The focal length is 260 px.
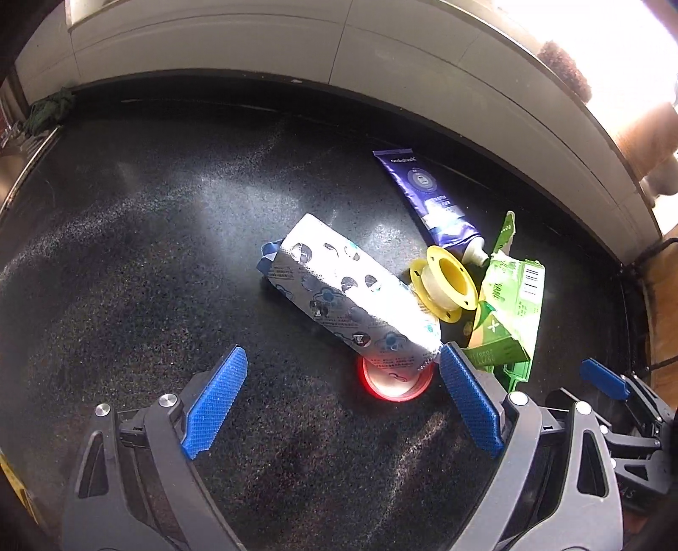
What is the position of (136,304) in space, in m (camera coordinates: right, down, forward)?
(-0.144, 0.022, 0.142)

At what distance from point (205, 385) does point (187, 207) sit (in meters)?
0.16

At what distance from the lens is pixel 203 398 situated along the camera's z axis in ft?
0.24

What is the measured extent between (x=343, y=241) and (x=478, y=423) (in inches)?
4.61

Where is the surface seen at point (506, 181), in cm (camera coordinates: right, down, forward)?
(20.5, -11.5, 25.9)

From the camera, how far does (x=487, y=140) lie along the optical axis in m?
0.23

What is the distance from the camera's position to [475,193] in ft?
0.87

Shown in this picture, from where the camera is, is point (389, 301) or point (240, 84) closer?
point (389, 301)

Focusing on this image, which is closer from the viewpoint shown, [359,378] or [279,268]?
[279,268]

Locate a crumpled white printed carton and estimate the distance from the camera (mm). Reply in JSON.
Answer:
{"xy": [352, 305], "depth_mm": 136}

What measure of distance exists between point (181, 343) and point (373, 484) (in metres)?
0.16

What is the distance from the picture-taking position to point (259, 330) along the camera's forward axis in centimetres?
15.9

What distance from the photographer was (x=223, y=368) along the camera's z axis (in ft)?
0.30

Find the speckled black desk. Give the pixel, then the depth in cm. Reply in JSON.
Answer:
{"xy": [148, 254], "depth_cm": 15.7}

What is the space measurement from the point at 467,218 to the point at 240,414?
247 millimetres

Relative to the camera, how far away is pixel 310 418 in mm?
145

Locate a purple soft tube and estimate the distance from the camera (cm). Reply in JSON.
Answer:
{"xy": [428, 199], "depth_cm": 22.3}

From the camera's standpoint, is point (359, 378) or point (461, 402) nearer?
point (461, 402)

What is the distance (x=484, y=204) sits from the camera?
0.26 m

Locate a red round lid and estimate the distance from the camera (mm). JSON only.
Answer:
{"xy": [396, 382], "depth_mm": 153}

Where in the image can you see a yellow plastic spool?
[449, 284]

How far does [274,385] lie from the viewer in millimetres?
148
